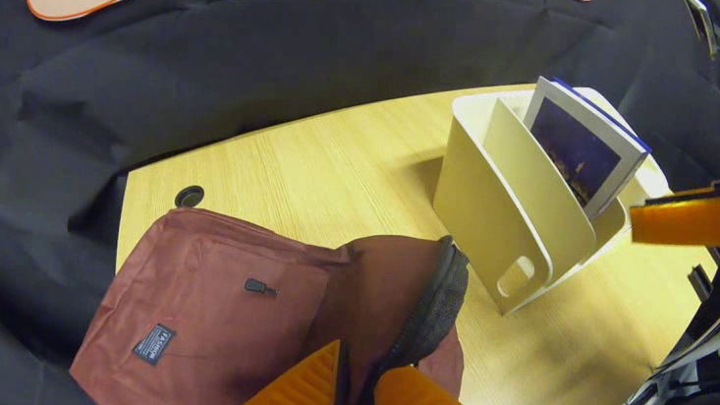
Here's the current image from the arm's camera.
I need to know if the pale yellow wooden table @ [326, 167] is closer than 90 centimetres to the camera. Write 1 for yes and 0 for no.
1

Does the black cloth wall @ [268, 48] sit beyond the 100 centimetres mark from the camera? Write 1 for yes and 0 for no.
0

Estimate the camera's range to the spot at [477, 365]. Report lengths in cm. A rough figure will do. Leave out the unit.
32

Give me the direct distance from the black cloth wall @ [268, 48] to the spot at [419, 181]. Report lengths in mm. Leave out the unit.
355

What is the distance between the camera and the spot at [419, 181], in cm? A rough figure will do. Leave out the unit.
53

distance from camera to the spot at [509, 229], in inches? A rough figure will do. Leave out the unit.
13

